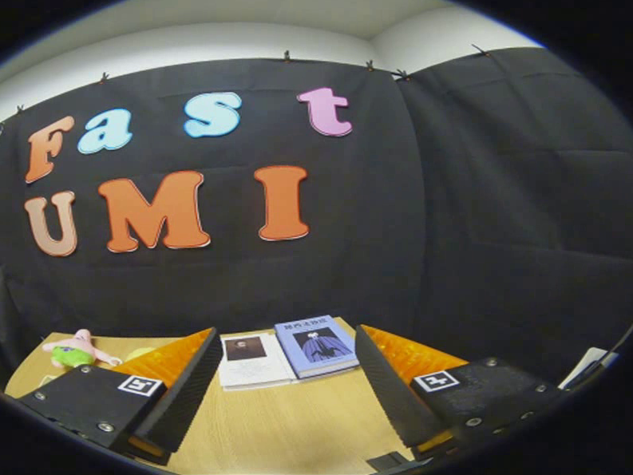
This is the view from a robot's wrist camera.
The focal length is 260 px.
What's the depth to the wooden table at (288, 431)?
A: 38.2 centimeters
B: 17.5 centimeters
C: 8.1 centimeters
Answer: A: 38.2 centimeters
Compute the depth of the spot at pixel (350, 350) in camera coordinates.
A: 109.8 centimeters
B: 60.1 centimeters
C: 200.6 centimeters
Answer: B: 60.1 centimeters
How far is the spot at pixel (282, 351) from me, looking through this camera?
A: 125.4 centimeters
B: 67.9 centimeters
C: 231.7 centimeters
D: 427.9 centimeters
Answer: B: 67.9 centimeters
